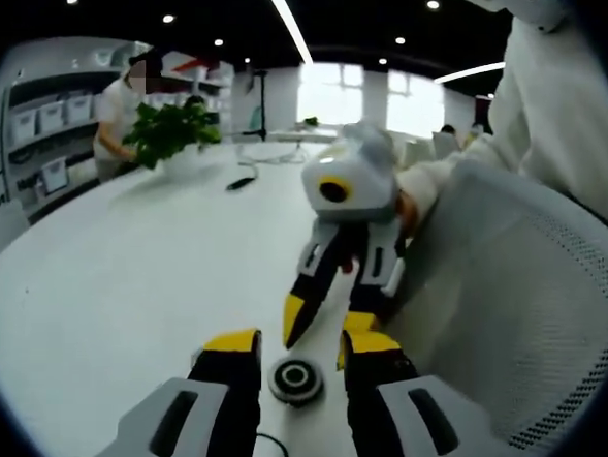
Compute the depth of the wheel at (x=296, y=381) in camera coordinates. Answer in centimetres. 13.5 cm
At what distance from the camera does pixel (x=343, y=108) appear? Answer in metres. 4.527 m
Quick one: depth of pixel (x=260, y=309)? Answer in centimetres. 22.2 cm
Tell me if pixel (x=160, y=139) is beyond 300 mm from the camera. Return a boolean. true
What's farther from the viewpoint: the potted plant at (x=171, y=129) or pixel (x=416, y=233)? the potted plant at (x=171, y=129)
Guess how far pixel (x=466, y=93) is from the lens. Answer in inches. 145.4 in
